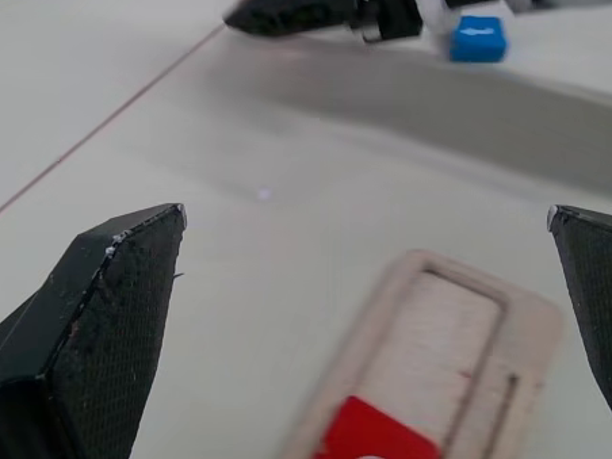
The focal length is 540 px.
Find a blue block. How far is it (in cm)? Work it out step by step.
Location: (477, 38)
Opposite edges: (450, 39), (505, 39)
Apparent size = 505 − 450 = 55 px
Physical size ≈ 2.8 cm
Distance = focal length × physical size / apparent size = 540 × 2.8 / 55 = 27.5 cm
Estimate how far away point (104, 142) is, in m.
0.249
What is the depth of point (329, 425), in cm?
15.5
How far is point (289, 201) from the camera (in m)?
0.221
